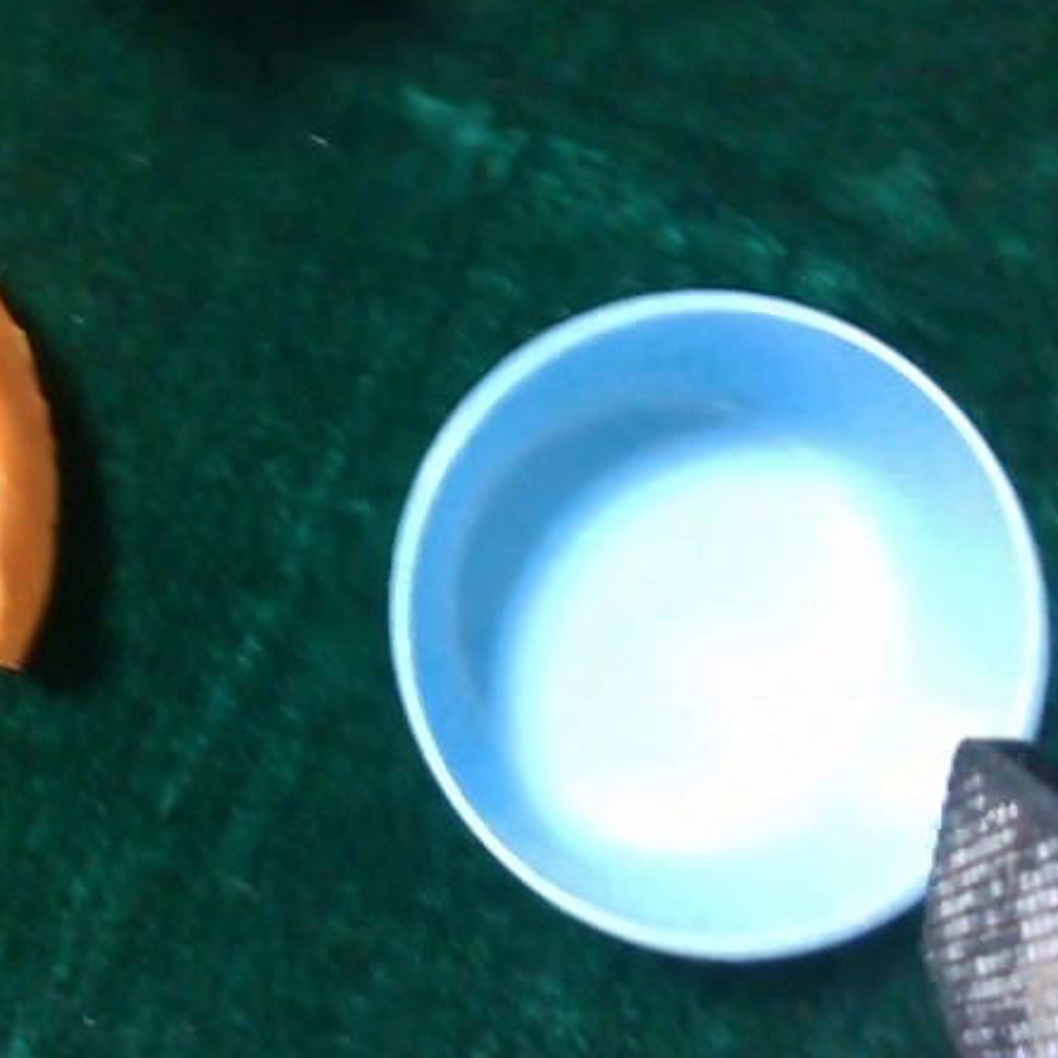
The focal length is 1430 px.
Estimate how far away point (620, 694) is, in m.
0.308
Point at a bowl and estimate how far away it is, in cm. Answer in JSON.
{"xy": [411, 606], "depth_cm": 26.2}
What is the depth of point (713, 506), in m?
0.309
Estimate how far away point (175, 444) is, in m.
0.312
